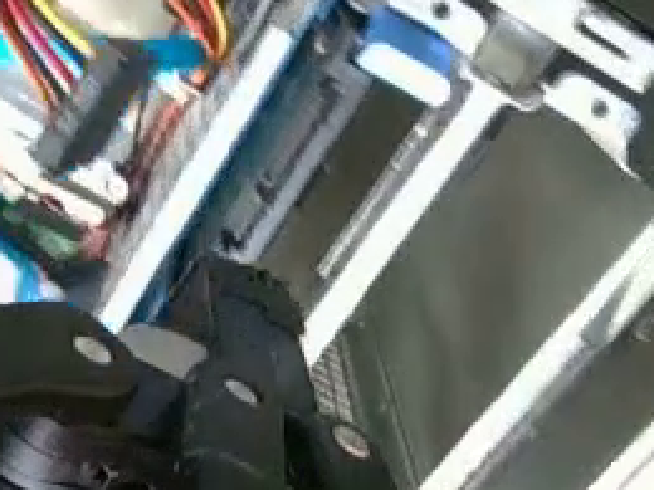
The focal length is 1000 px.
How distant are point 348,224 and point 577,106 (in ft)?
0.16

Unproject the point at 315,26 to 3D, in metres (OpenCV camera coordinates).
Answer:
(-0.003, -0.042, 0.204)

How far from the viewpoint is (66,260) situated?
0.978ft

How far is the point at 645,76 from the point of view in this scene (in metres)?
0.19

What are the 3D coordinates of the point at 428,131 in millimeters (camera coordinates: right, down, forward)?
(19, -21, 204)

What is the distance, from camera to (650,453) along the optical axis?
0.44m

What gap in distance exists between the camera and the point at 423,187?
0.20 m

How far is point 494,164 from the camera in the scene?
1.091 feet

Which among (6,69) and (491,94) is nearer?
(491,94)

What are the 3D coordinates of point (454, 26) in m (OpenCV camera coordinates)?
(0.021, -0.038, 0.188)

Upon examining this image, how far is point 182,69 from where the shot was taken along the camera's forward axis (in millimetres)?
247

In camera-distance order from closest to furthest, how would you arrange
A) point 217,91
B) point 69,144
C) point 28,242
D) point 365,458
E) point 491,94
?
point 365,458 < point 69,144 < point 491,94 < point 217,91 < point 28,242

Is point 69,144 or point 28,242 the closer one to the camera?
point 69,144

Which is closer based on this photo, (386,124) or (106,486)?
(106,486)

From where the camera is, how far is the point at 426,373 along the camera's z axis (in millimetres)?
306

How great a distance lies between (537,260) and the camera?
0.27 meters

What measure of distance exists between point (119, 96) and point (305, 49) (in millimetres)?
53

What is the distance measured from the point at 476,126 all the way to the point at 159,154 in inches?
4.05

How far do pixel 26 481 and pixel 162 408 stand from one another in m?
0.02

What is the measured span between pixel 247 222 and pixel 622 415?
84 millimetres

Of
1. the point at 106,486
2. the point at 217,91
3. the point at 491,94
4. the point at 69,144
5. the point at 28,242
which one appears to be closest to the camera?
the point at 106,486

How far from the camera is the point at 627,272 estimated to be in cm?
20.3

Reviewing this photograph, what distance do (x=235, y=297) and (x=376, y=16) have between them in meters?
0.07
